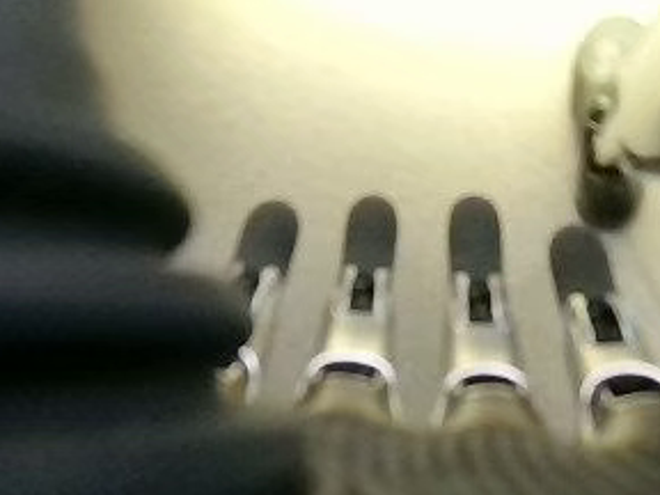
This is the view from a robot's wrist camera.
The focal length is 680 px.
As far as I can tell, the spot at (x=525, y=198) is 54.7 centimetres from the camera.
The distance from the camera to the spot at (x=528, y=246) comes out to 55.4 centimetres.
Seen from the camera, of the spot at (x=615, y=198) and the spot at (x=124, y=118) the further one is the spot at (x=124, y=118).
